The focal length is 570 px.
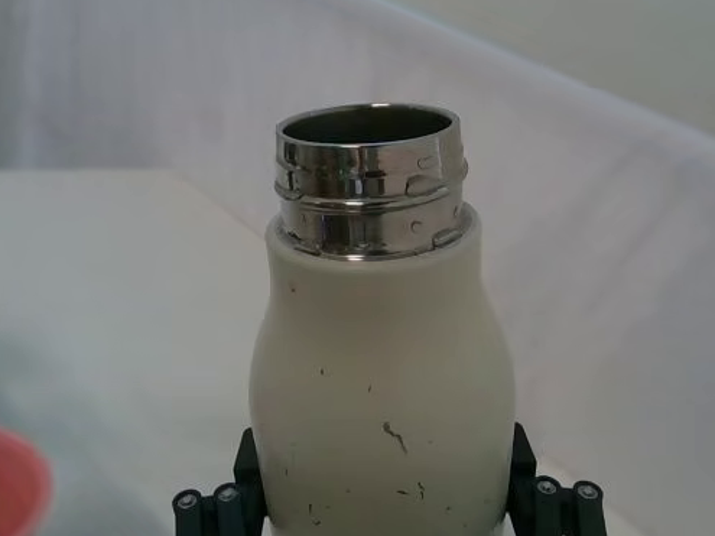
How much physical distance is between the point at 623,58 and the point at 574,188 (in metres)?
0.137

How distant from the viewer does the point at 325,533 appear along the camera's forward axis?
0.136 metres

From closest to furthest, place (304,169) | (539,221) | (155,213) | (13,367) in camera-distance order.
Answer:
(304,169) < (13,367) < (539,221) < (155,213)

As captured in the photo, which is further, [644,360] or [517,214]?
[517,214]

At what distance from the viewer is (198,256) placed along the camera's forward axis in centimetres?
60.4

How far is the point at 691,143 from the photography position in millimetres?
408

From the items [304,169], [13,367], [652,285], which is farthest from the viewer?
[652,285]

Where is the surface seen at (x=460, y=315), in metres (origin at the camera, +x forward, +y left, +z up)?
(0.122, -0.022, -0.010)

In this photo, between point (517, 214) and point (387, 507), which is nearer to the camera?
point (387, 507)

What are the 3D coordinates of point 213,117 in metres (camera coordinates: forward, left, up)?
(0.688, 0.175, 0.182)

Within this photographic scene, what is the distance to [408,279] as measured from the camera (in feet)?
0.373

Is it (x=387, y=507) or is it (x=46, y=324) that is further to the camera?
(x=46, y=324)

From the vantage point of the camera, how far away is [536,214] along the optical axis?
481 millimetres

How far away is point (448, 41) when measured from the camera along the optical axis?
0.508 metres

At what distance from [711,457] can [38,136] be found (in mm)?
1001

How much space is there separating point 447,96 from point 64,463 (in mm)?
413

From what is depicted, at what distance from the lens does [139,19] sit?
73.2 centimetres

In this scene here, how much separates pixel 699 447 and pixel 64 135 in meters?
0.912

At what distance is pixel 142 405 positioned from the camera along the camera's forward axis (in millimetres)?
400

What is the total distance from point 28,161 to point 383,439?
1027 mm

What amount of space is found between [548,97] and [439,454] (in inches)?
16.05

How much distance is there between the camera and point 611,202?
44.4cm

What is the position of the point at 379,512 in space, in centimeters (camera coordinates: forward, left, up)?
(12.9, -0.5, -5.5)
